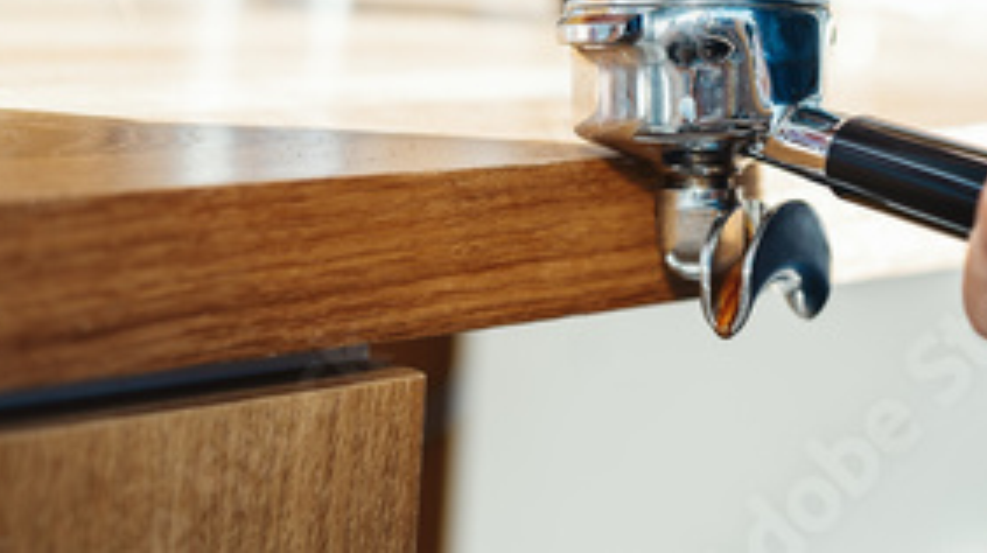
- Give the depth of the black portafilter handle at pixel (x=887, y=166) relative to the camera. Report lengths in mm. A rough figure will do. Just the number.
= 742
